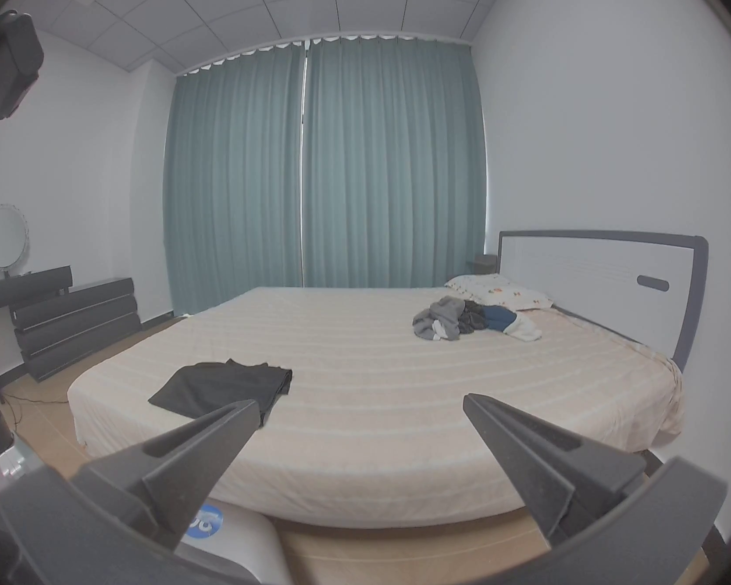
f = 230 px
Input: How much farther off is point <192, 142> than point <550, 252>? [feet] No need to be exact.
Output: Something like 2 ft.
